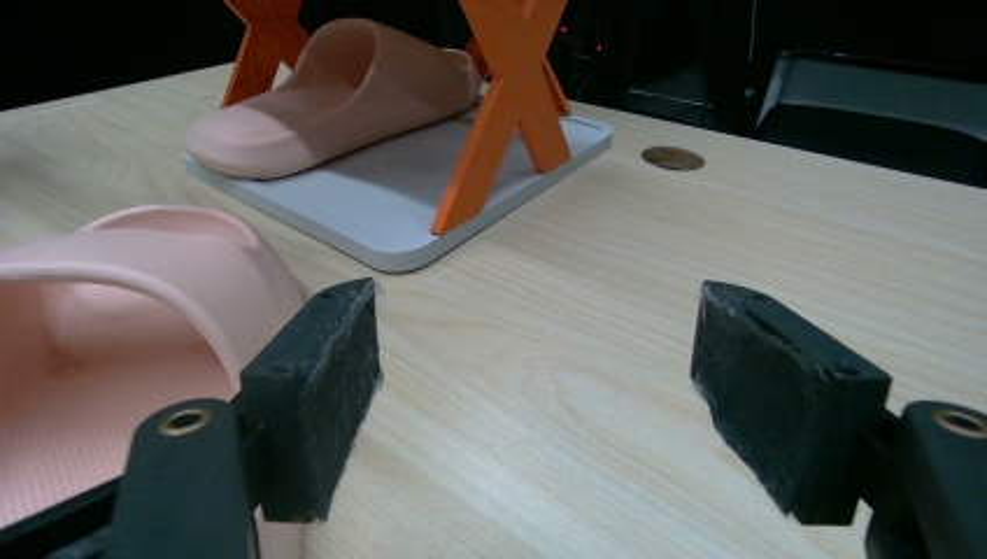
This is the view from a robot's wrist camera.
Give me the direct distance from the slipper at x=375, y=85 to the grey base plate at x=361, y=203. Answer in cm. 11.4
